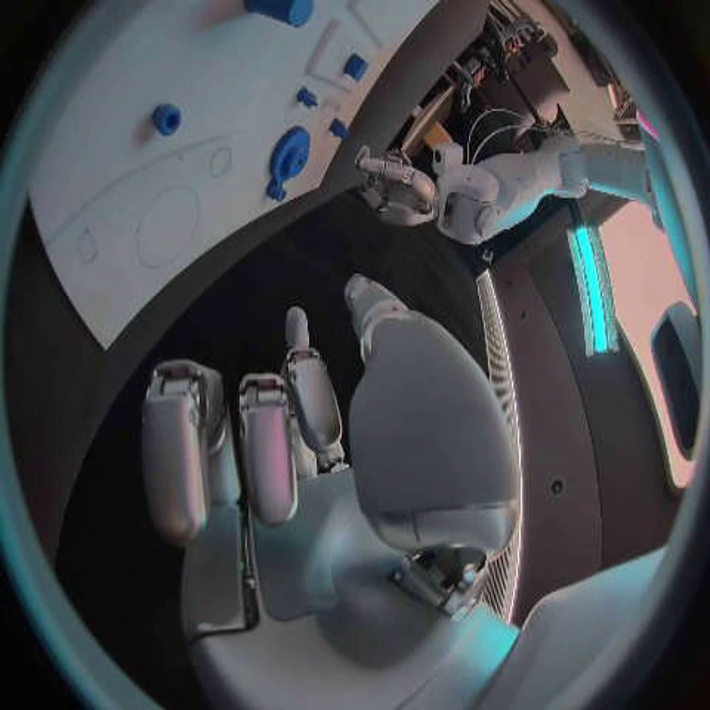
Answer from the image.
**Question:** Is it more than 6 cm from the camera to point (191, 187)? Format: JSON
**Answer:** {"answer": true}

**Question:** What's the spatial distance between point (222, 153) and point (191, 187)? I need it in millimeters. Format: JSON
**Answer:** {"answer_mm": 35}

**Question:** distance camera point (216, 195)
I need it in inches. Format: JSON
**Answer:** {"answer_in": 5.8}

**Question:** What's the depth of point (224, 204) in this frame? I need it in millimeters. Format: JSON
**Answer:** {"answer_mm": 165}

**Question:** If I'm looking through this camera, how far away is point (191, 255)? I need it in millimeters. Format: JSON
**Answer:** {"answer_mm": 165}

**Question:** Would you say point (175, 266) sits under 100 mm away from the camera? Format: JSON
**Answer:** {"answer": false}

